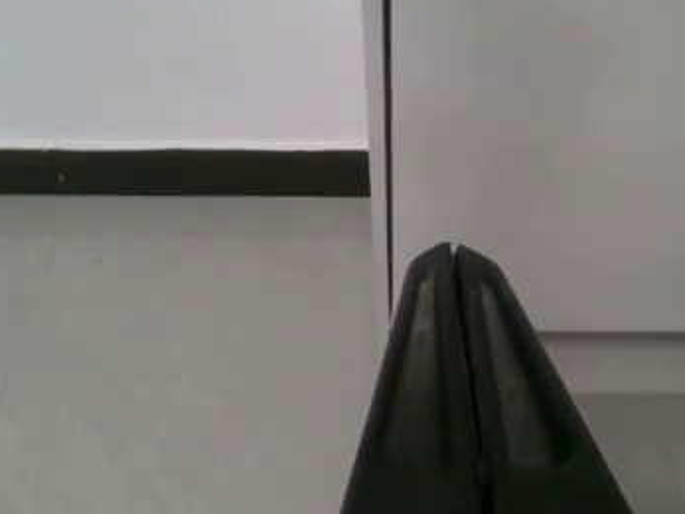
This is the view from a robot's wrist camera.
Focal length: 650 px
Prompt: Check whether the distance from the camera to pixel <676, 208> is below 70 cm. Return JSON.
Response: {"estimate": true}

Prompt: For the log: distance between pixel <287, 491> and pixel <91, 95>? In centimeters, please. Return JSON.
Response: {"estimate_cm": 37.5}

Prompt: Estimate how far from the lens pixel <638, 159> is. In centimeters, please. Return JSON.
Response: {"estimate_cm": 30.2}

Prompt: Give me the range from the camera to pixel <385, 113>. In centimeters, please. Return JSON.
Response: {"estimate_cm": 28.7}

Prompt: How far does the camera sit from pixel <287, 491>? In centimeters, please. Return JSON.
Response: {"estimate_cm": 49.7}

Prompt: Give me the range from the camera to pixel <352, 372>. In centimeters, please. Return JSON.
Response: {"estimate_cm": 55.4}

